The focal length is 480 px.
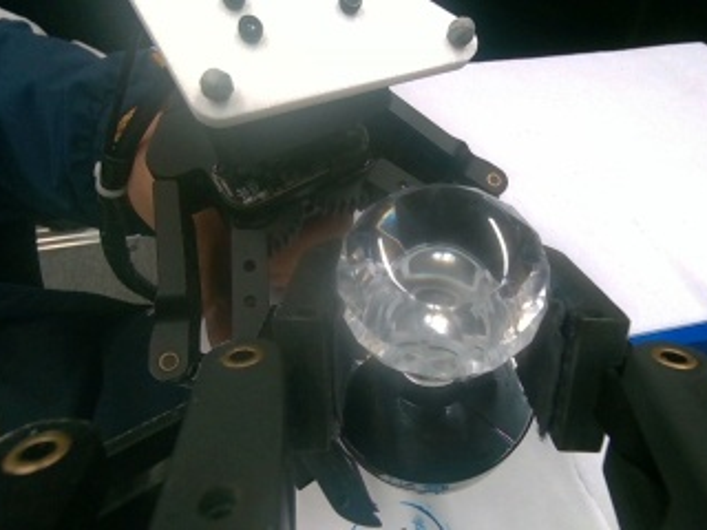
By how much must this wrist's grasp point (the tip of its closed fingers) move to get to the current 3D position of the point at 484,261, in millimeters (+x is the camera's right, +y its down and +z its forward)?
(4, -7, -33)

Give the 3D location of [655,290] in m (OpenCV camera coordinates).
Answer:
(0.166, 0.014, 0.251)

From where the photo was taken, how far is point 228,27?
0.089 meters

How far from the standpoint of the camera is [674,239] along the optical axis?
277 millimetres

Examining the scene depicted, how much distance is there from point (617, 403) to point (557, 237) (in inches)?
9.17

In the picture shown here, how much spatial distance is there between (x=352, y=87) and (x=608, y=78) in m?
0.427

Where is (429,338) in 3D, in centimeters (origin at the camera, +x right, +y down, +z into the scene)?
(1.2, 1.1, 7.3)

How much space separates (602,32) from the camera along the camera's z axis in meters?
1.224

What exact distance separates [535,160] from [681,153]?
0.113 meters

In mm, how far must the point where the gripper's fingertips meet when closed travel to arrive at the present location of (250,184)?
59

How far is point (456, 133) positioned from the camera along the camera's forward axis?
36.6 cm

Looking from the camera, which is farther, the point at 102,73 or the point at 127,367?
the point at 127,367

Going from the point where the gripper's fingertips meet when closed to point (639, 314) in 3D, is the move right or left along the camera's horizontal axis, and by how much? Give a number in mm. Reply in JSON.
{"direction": "right", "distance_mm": 133}

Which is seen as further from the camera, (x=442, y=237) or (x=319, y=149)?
(x=319, y=149)

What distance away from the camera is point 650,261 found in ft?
0.872

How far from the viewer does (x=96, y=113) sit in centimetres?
21.1

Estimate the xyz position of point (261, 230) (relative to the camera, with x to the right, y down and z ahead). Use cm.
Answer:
(-2.6, -1.0, 14.0)

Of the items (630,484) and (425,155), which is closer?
(630,484)

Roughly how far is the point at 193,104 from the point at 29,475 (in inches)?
2.40

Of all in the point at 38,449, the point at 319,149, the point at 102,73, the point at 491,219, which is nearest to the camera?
the point at 38,449

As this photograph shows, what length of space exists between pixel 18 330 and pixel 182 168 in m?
0.204

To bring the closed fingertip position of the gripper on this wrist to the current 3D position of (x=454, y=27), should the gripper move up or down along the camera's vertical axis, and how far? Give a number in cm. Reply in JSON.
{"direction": "up", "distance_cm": 5.5}

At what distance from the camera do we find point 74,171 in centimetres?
22.1

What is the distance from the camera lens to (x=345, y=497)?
0.100 meters

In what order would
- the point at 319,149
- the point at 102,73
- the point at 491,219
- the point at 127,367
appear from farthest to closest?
the point at 127,367 > the point at 102,73 > the point at 319,149 > the point at 491,219

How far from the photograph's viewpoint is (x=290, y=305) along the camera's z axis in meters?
0.079

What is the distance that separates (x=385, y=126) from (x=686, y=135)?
0.330m
